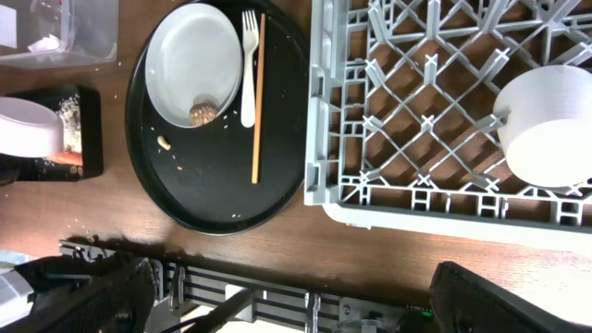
depth to the small whitish cup at column 543, row 101:
0.224 meters
Image vertical correction to aim the gripper at the small whitish cup at column 543, row 101:
Up
the small whitish cup at column 543, row 101 horizontal offset from tool tip:
Right 0.188 meters
